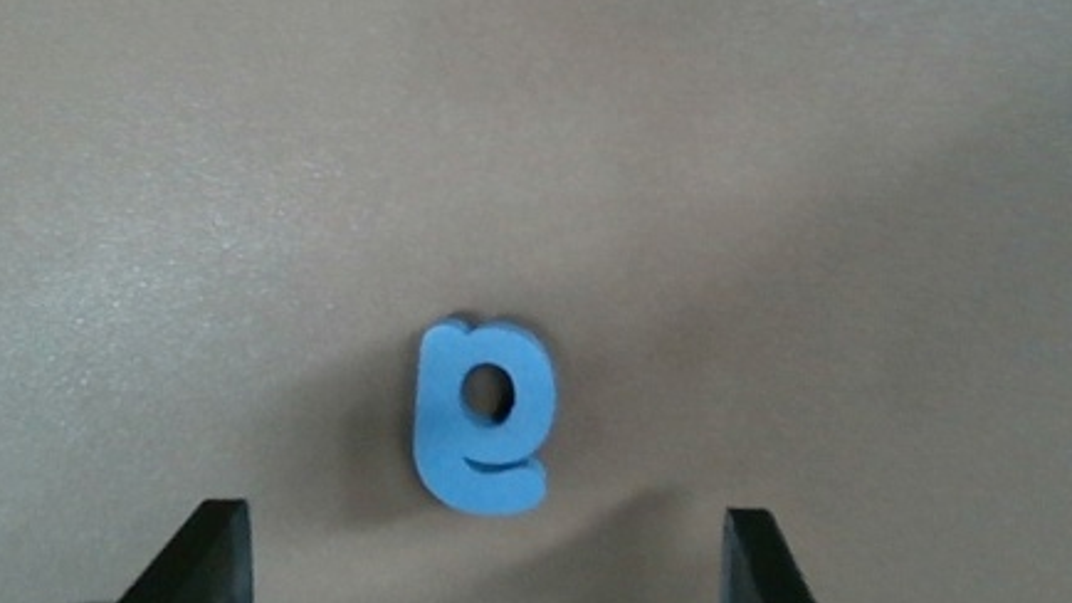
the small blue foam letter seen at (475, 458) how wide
Just about 2.3 centimeters.
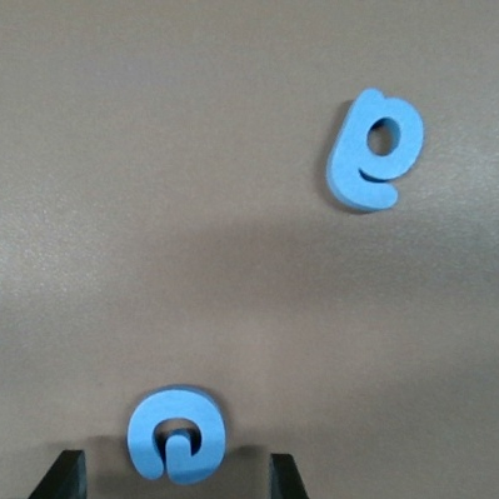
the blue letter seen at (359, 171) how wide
Just about 2.3 centimeters.
